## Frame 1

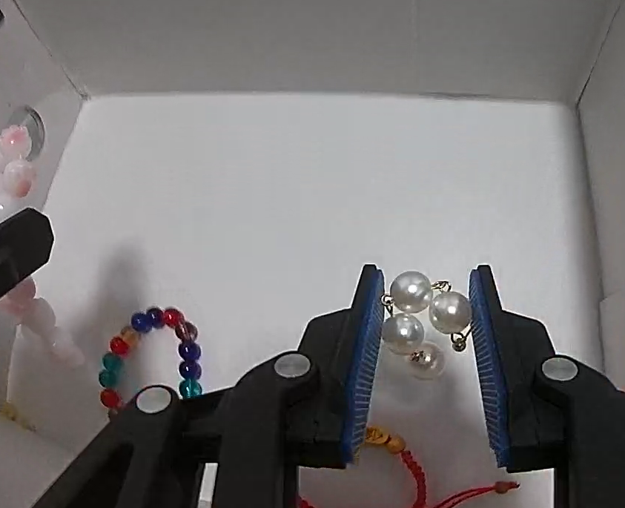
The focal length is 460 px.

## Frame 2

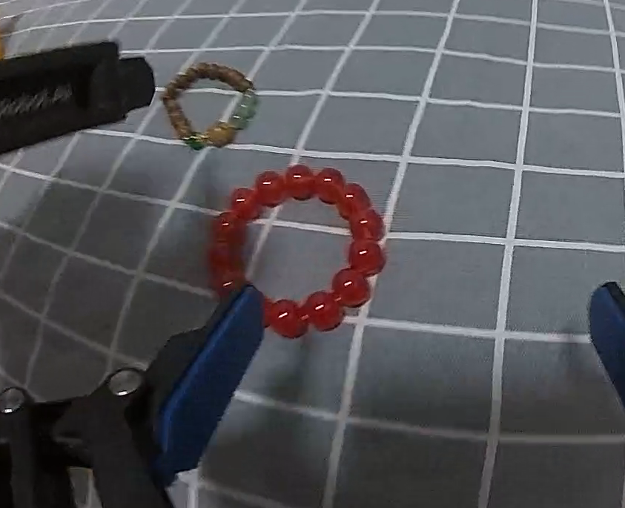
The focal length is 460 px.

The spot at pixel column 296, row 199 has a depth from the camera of 19.5 cm.
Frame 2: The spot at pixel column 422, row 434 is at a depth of 14.1 cm.
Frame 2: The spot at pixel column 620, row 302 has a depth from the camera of 9.3 cm.
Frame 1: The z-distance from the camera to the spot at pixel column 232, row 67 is 23.5 cm.
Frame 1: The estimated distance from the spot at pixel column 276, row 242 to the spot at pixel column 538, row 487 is 16.3 cm.
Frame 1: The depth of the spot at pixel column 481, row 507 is 16.3 cm.
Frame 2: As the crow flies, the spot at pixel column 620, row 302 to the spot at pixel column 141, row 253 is 18.5 cm.
